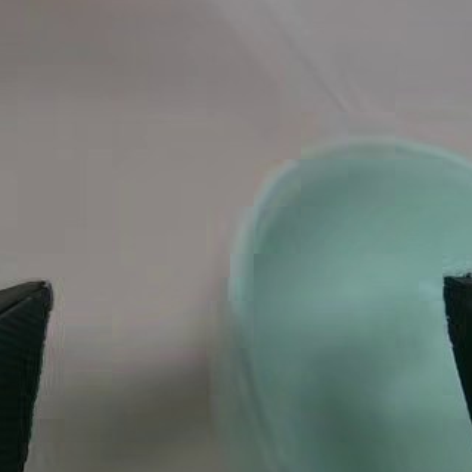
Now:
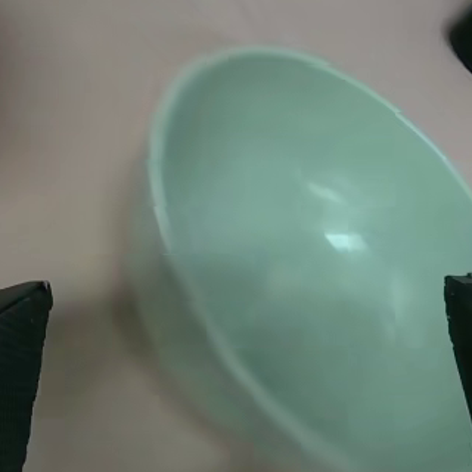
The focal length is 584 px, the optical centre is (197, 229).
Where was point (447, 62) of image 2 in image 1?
out of view
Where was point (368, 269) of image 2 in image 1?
out of view
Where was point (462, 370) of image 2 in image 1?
on the gripper
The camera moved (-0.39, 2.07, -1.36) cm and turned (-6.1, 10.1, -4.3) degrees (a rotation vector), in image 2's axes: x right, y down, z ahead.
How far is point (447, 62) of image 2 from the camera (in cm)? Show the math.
In image 1: out of view, so can't triangulate
Depth by eye: about 45.4 cm
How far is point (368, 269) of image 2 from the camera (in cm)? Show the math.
In image 1: out of view, so can't triangulate
Depth by eye: about 24.0 cm
